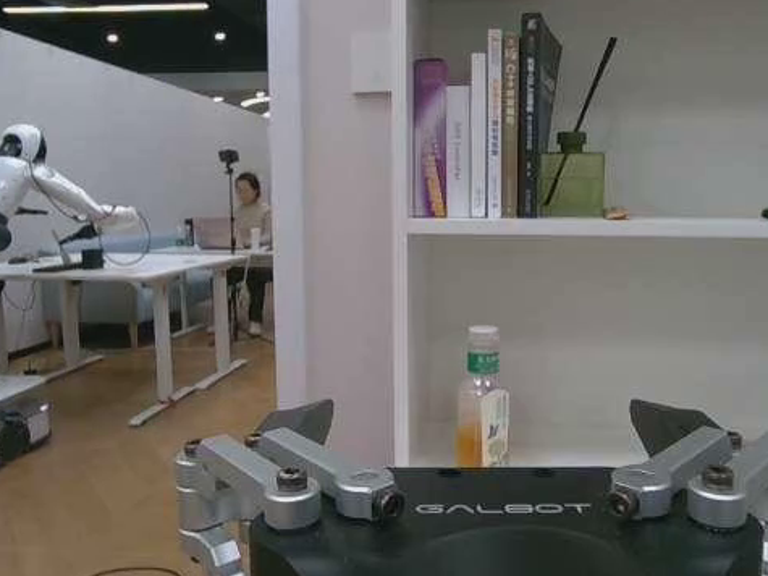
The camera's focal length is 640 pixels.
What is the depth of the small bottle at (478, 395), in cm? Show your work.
Physical size ≈ 6.2 cm
Opposite edges: (459, 395), (507, 397)
Apparent size = √((507 − 459)² + (397 − 395)²) = 48 px
Depth = focal length × physical size ÷ apparent size = 640 × 6.2 ÷ 48 = 82.7 cm
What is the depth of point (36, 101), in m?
3.843
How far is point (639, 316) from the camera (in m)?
1.009
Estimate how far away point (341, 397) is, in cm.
106.0
